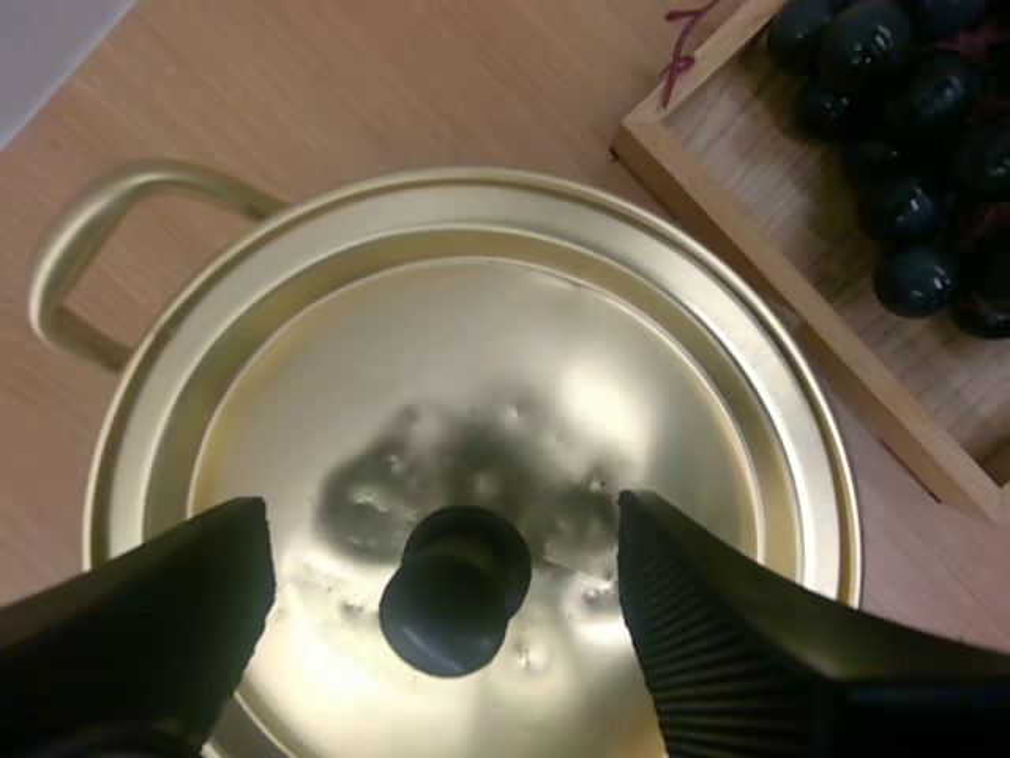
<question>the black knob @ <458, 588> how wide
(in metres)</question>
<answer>roughly 0.023 metres</answer>
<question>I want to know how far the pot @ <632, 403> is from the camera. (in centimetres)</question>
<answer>roughly 13.4 centimetres</answer>
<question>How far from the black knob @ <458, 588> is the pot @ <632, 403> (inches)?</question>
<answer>roughly 2.1 inches</answer>
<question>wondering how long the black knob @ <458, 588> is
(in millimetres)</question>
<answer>roughly 33 millimetres</answer>
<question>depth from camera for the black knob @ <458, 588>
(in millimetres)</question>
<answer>roughly 108 millimetres</answer>
